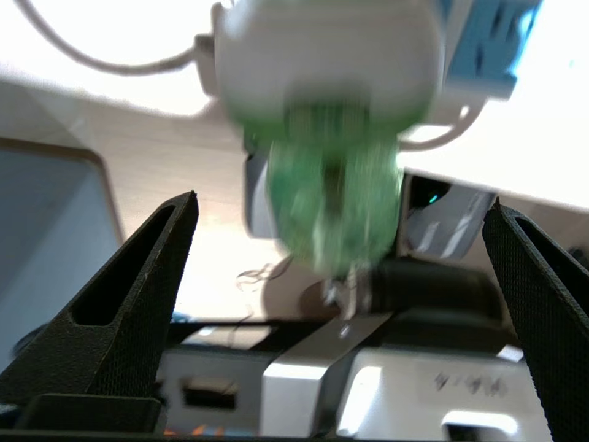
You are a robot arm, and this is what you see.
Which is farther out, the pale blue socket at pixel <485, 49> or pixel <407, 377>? Pixel <407, 377>
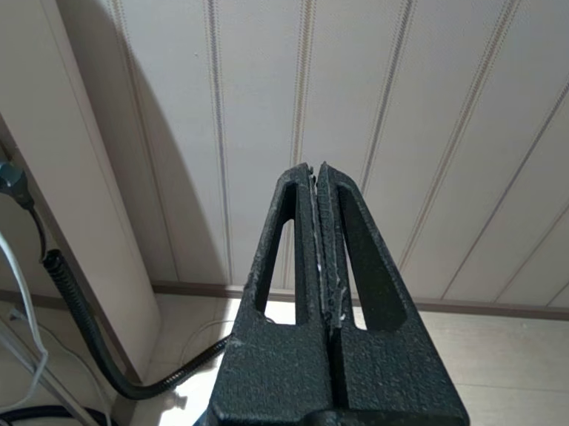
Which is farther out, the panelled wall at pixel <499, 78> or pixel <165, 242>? Pixel <165, 242>
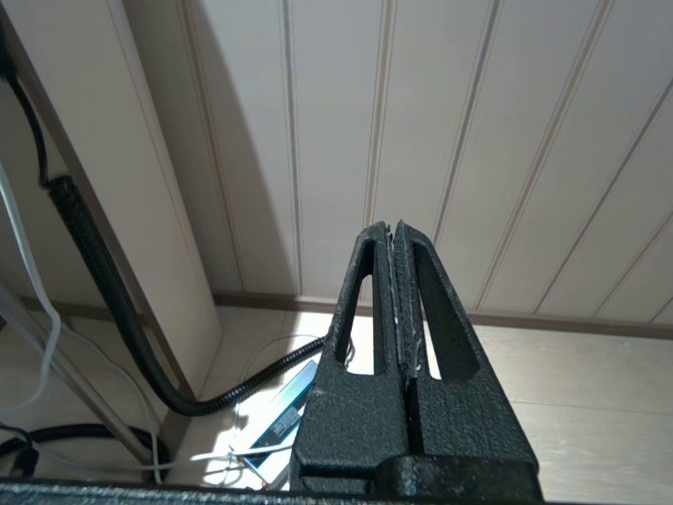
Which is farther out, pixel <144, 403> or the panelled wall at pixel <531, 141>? Pixel <144, 403>
